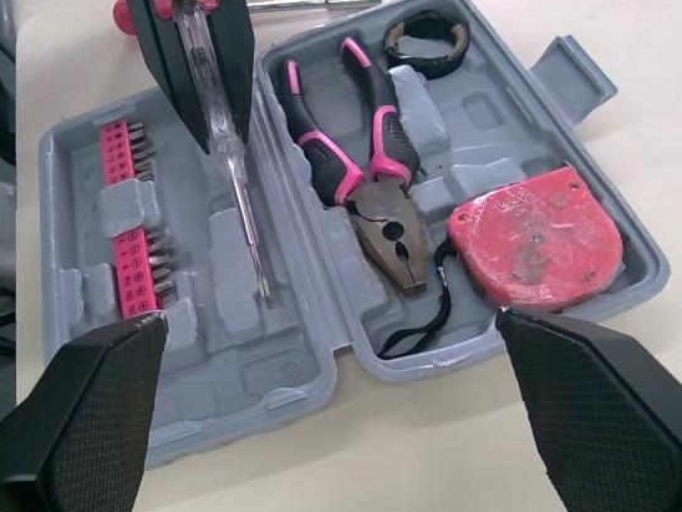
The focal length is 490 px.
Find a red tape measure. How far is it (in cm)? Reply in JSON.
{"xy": [534, 239], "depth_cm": 18.8}
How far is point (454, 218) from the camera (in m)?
0.203
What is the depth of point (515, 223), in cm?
19.3
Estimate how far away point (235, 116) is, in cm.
20.2
